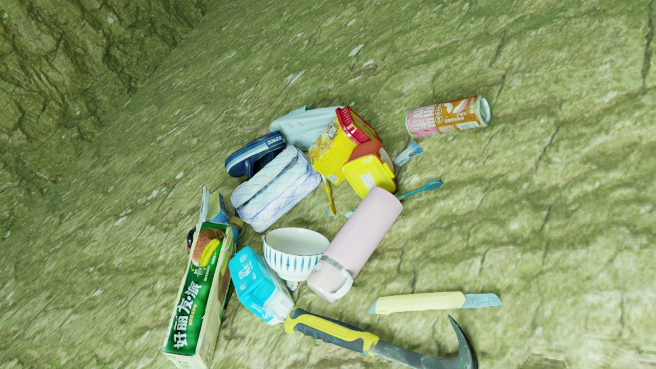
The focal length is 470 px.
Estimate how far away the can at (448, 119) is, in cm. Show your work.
Edge pixels: (405, 125), (490, 110)
Real span ≈ 15.8 cm
Span in the image = √((490 - 405)² + (125 - 110)²) = 86 px
Depth = focal length · real span / span in the image = 470 · 15.8 / 86 = 86.3 cm
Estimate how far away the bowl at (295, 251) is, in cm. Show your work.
Edge pixels: (262, 241), (329, 241)
Real span ≈ 11.7 cm
Span in the image = 329 - 262 = 67 px
Depth = focal length · real span / span in the image = 470 · 11.7 / 67 = 82.1 cm
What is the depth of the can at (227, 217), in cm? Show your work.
Edge pixels: (208, 205), (244, 223)
Real span ≈ 9.0 cm
Span in the image = √((244 - 208)² + (223 - 205)²) = 40 px
Depth = focal length · real span / span in the image = 470 · 9.0 / 40 = 105.8 cm
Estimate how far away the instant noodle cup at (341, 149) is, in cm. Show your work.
Edge pixels: (363, 118), (317, 171)
Real span ≈ 14.2 cm
Span in the image = √((363 - 317)² + (171 - 118)²) = 70 px
Depth = focal length · real span / span in the image = 470 · 14.2 / 70 = 95.3 cm
